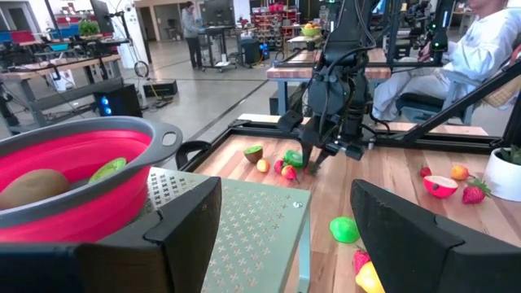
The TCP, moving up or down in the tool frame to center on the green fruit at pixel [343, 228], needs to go 8.4 inches down.
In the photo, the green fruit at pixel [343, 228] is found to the right of the gripper.
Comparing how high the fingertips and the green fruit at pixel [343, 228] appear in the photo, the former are higher.
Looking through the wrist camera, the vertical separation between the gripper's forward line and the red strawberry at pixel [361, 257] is 8.4 inches down.
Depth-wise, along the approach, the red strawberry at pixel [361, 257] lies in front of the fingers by 7.8 inches.
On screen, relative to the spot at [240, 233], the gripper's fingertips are higher.
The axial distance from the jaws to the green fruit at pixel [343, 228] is 10.4 inches.
